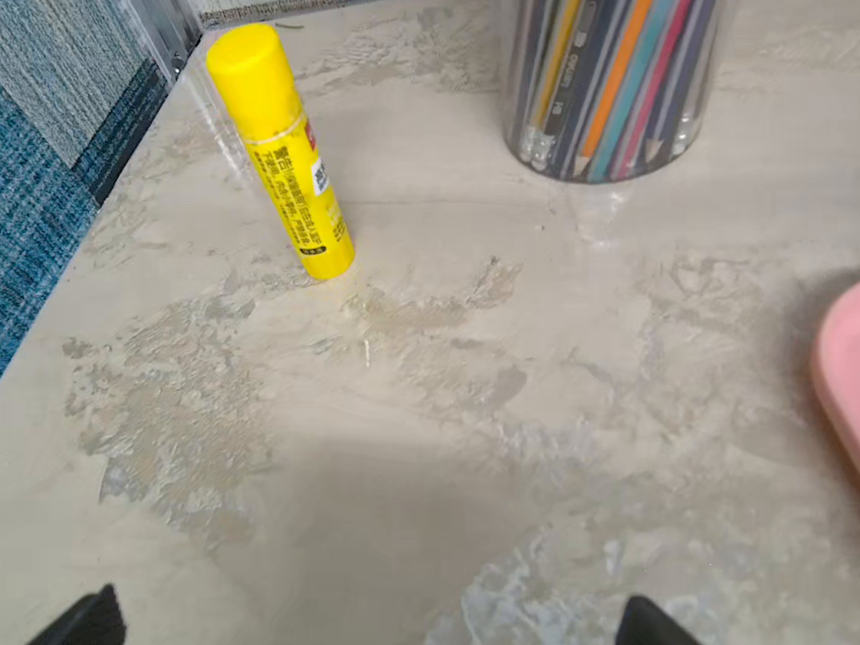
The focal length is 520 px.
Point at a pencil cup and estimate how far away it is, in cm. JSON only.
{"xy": [612, 31], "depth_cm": 17.3}
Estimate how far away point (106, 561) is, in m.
0.184
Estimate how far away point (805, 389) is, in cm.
15.6
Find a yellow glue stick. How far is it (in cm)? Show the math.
Pixel: (281, 150)
Endpoints: (233, 29), (332, 278)
Apparent size = √((332 - 233)² + (278 - 29)²) = 268 px
Physical size ≈ 9.6 cm
Depth = focal length · physical size / apparent size = 520 · 9.6 / 268 = 18.6 cm
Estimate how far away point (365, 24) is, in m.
0.342
